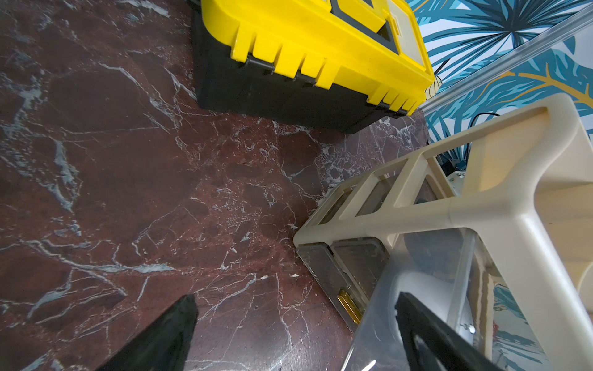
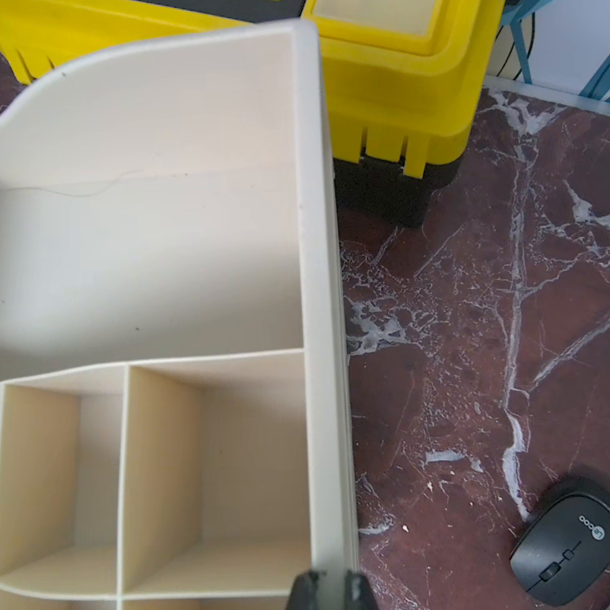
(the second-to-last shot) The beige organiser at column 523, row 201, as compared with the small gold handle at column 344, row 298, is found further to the right in the image.
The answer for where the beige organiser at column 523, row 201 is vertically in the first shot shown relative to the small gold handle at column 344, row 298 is up.
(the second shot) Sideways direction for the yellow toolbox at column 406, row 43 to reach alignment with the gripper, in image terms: left.
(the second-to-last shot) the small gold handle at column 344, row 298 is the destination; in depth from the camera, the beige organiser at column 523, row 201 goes farther
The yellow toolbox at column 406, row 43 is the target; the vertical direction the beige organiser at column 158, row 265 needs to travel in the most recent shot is up.
